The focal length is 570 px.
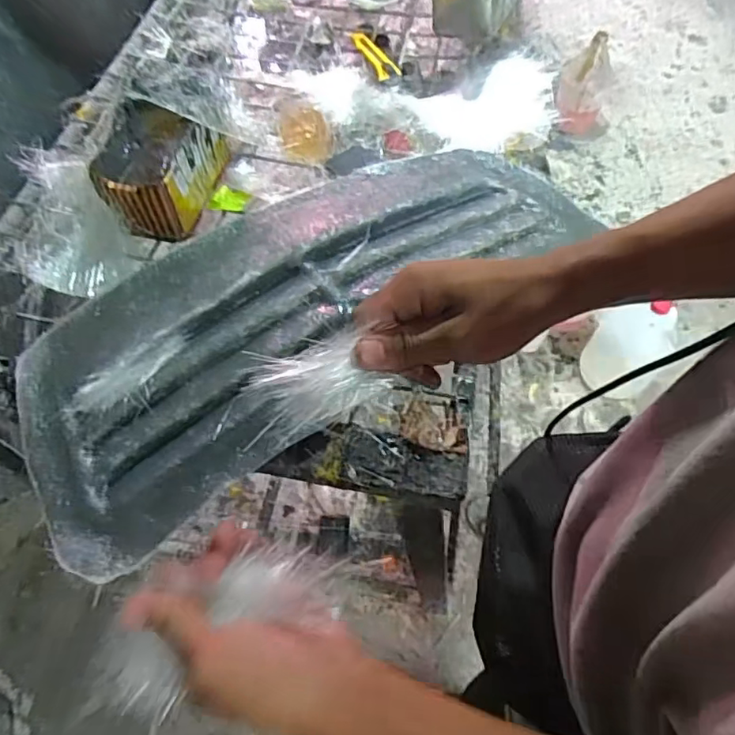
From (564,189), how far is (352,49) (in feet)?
3.348

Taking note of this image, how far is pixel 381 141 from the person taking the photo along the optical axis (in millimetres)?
806

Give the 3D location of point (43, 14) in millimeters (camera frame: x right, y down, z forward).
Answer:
(-826, -901, 1448)

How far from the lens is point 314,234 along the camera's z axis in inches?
24.92

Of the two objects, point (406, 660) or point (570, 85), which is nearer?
point (406, 660)

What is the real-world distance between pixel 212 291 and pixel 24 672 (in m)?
1.088

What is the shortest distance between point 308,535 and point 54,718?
24.49 inches

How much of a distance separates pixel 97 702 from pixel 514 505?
117.0 centimetres

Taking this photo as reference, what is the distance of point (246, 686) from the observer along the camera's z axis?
0.299 metres

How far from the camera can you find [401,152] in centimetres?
79.6

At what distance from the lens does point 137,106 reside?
0.699 meters

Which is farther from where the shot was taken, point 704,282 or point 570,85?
point 570,85

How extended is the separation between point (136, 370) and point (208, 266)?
14.0 centimetres

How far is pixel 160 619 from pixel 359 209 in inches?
19.37

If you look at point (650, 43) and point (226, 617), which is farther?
point (650, 43)

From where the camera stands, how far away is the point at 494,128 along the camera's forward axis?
2.620 feet

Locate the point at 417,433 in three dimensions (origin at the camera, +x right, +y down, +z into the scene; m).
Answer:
(0.048, 0.064, 0.550)

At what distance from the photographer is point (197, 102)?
0.643 metres

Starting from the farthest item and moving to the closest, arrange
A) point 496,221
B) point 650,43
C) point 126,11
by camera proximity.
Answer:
point 650,43
point 126,11
point 496,221

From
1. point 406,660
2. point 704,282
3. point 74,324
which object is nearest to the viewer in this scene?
point 704,282

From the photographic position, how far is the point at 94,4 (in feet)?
5.135

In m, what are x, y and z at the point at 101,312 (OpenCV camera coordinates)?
(-0.277, -0.057, 0.593)

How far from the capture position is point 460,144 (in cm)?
78.5
